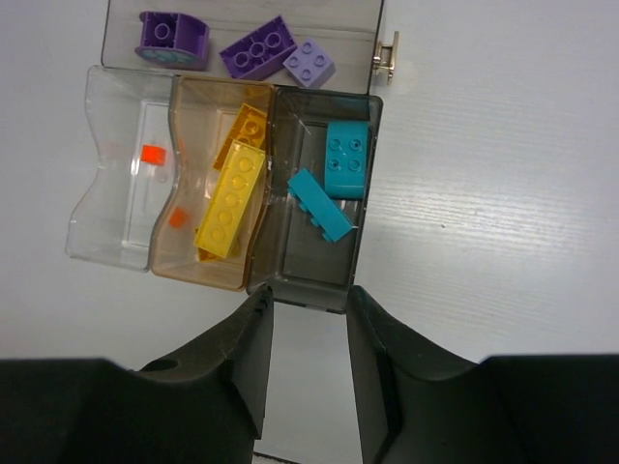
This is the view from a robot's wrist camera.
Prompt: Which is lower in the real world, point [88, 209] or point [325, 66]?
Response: point [325, 66]

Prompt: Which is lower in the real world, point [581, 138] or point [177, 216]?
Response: point [581, 138]

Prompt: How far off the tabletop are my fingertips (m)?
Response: 0.190

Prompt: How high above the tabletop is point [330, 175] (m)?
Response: 0.040

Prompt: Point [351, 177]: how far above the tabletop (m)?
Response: 0.040

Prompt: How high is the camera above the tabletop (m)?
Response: 0.336

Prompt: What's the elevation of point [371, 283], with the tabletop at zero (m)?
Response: 0.000

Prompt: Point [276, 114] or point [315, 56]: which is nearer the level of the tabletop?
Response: point [315, 56]

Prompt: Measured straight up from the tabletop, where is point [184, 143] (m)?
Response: 0.044

